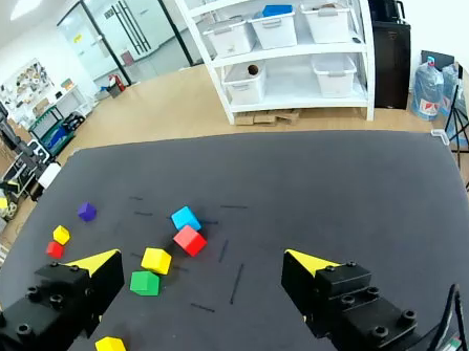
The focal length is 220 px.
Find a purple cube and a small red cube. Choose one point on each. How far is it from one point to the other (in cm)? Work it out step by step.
Purple cube: pixel (88, 212), depth ≈ 45.4 cm
Small red cube: pixel (188, 238), depth ≈ 30.1 cm
Offset in the image plane ≈ 25.1 cm
Depth offset = 45.4 - 30.1 = 15.3 cm
Distance = √(offset in the image plane² + depth offset²) = √(25.1² + 15.3²) = 29.4 cm
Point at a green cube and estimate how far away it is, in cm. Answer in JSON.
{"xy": [144, 282], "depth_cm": 27.6}
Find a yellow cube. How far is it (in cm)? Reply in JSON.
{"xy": [155, 259], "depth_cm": 29.7}
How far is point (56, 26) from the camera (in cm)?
300.7
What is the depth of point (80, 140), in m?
3.177
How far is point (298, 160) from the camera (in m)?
0.356
